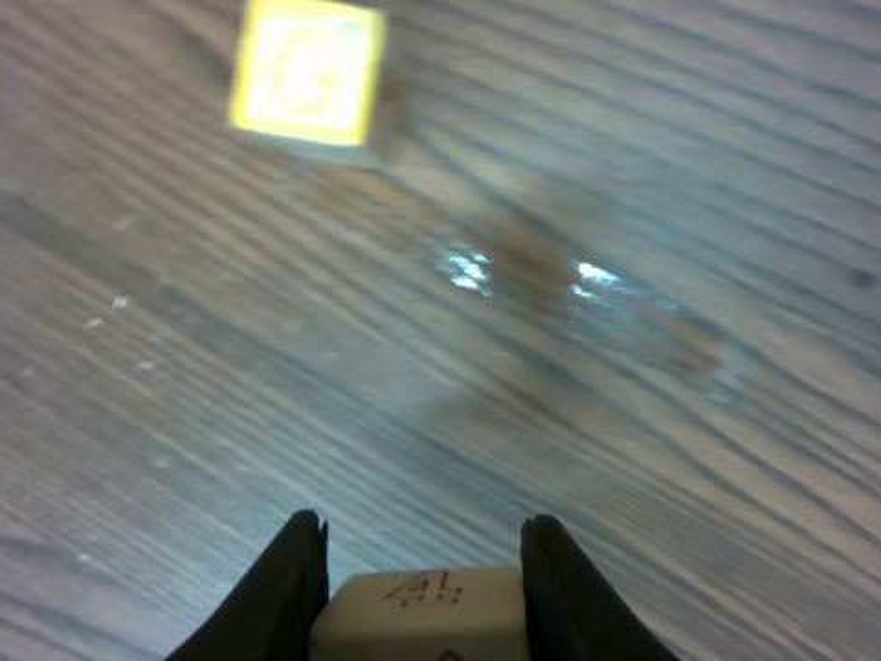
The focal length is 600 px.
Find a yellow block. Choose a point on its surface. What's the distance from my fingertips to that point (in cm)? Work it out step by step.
Where the fingertips would meet: pixel (442, 546), depth ≈ 9.5 cm
Yellow block: pixel (312, 43), depth ≈ 13.0 cm
Forward = object depth − fingertip depth = 13.0 − 9.5 = 3.5 cm
Right of the fingertips ≈ -2.9 cm
Down from the fingertips ≈ -9.7 cm
Distance = √(forward² + right² + down²) = √(3.5² + (-2.9)² + (-9.7)²) = 10.7 cm
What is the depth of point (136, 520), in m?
0.178
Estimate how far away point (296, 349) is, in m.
0.168
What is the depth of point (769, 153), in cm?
14.8
